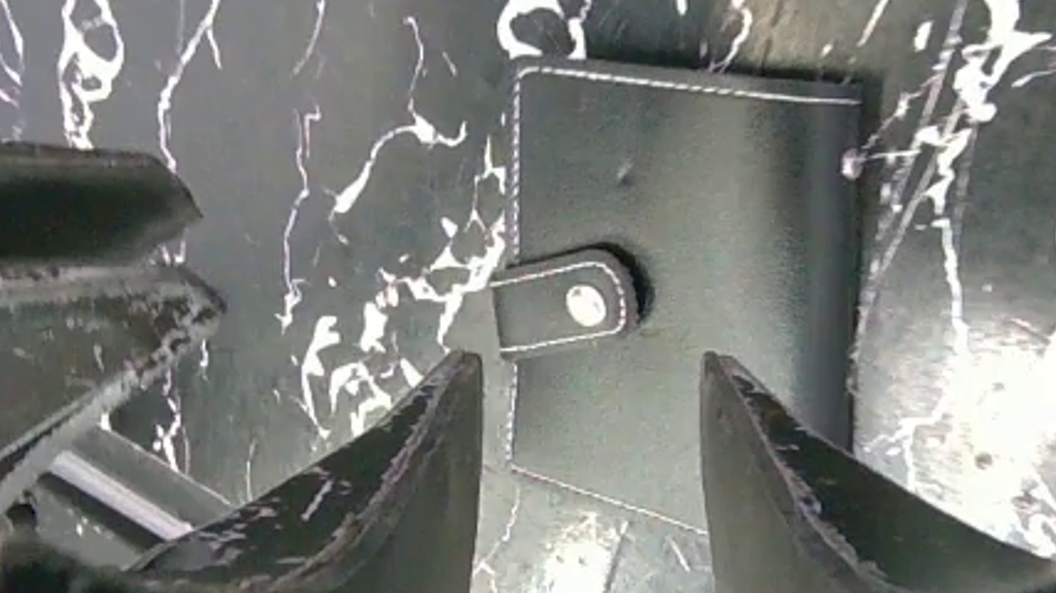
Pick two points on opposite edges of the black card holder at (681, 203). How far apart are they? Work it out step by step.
Actual span ≈ 8.4 cm
Edges: (493, 285), (853, 308)
Span in the image = √((853 - 493)² + (308 - 285)²) = 361 px
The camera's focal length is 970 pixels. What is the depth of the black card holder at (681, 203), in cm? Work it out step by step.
Depth = focal length × actual span / span in the image = 970 × 8.4 / 361 = 22.6 cm
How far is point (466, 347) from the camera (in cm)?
25.9
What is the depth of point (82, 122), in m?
0.31
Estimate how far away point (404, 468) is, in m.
0.10
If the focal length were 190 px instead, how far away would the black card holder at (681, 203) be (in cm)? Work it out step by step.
Depth = focal length × actual span / span in the image = 190 × 8.4 / 361 = 4.4 cm
